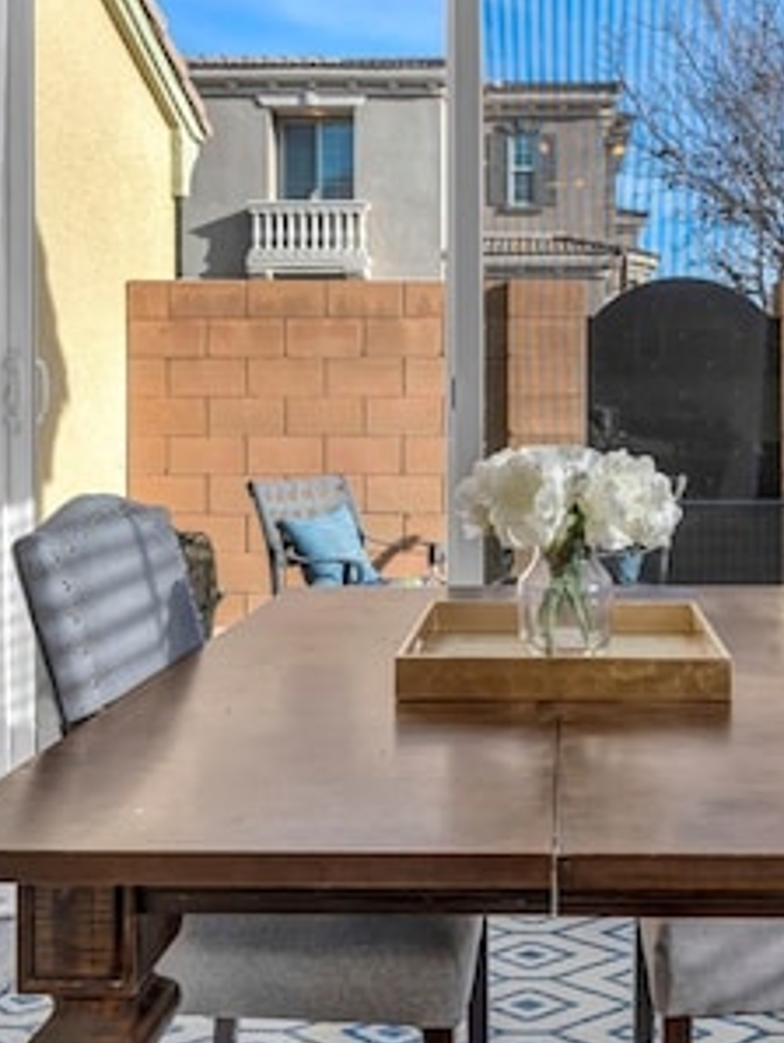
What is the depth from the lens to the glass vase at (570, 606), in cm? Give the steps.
Edges: (545, 556), (545, 655)
True span parallel to the image plane ≈ 13.0 cm
Apparent span = 655 - 556 = 99 px
Focal length ≈ 1490 px
Depth = focal length · true span / apparent span = 1490 · 13.0 / 99 = 195.7 cm
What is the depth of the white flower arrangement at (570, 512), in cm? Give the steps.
Edges: (459, 503), (682, 496)
True span parallel to the image plane ≈ 28.1 cm
Apparent span = √((682 - 459)² + (503 - 496)²) = 223 px
Depth = focal length · true span / apparent span = 1490 · 28.1 / 223 = 187.8 cm
